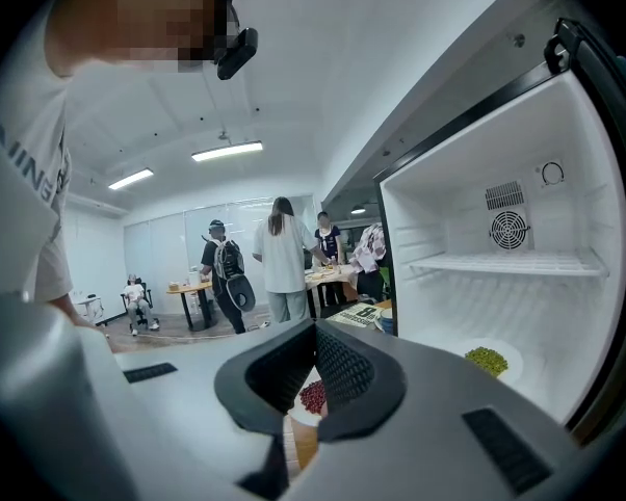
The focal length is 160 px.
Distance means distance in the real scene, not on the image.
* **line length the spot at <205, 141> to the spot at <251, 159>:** 4 feet.
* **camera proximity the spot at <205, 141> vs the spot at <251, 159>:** The spot at <205, 141>.
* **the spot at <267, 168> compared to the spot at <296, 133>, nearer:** The spot at <296, 133>.
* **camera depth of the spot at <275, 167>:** 11 feet.
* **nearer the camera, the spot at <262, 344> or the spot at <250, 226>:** The spot at <262, 344>.
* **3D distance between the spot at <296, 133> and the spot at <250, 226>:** 8 feet.
